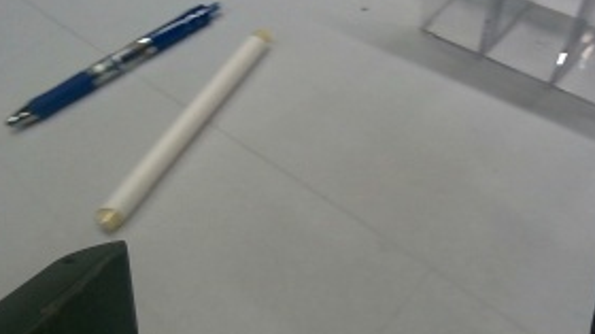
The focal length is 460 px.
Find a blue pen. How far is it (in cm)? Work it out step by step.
Position in the image: (113, 62)
Edges: (10, 125), (218, 5)
Size in the image = sqrt((218 - 10)^2 + (125 - 5)^2) = 240 px
Real size: about 14.7 cm
Distance = focal length * real size / size in the image = 460 * 14.7 / 240 = 28.2 cm
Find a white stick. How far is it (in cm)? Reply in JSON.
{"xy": [188, 124], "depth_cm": 24.5}
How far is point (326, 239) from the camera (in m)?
0.21
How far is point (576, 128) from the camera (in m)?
0.23
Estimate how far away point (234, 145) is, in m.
0.25
